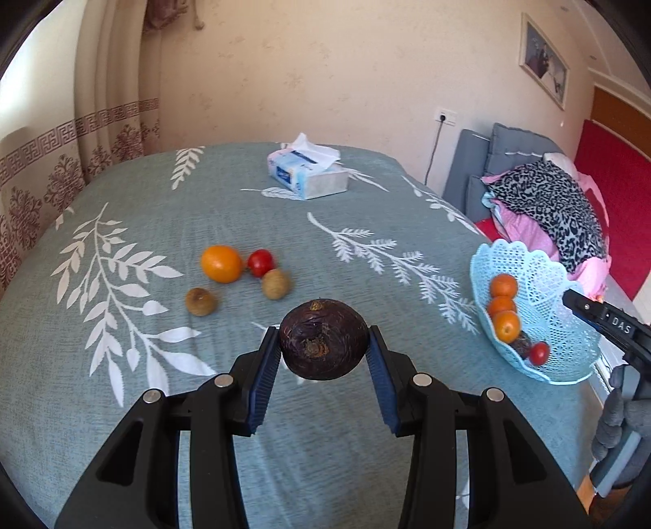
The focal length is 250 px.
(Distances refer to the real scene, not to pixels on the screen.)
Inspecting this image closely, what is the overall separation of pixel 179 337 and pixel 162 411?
151 mm

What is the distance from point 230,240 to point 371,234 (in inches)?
7.44

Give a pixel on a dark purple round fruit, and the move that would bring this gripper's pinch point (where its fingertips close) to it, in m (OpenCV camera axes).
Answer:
(323, 340), offset (0.001, -0.004, -0.025)

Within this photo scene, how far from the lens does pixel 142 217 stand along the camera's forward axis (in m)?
0.300

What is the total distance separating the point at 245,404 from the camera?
68 millimetres

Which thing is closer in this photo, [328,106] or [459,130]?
[328,106]

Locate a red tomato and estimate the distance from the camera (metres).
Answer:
[261, 262], 0.244 metres

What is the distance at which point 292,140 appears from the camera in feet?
3.599

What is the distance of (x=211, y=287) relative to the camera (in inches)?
9.34

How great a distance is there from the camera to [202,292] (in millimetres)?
203

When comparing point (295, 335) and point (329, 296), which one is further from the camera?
point (329, 296)

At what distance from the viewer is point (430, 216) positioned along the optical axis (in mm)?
413

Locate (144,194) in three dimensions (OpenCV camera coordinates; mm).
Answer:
(-321, -133, 353)

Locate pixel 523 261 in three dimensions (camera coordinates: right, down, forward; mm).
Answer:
(292, -11, 277)

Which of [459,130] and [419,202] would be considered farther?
[459,130]

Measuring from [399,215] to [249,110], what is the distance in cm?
94.9

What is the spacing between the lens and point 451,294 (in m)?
0.277

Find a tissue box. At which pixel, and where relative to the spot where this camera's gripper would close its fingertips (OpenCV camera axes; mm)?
(307, 174), offset (-22, -178, 233)

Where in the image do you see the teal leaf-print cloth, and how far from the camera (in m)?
[142,366], 0.157 m

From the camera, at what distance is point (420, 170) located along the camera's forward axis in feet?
4.640

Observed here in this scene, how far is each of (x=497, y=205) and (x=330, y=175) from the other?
1.337 meters

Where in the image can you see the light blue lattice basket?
[541, 293]
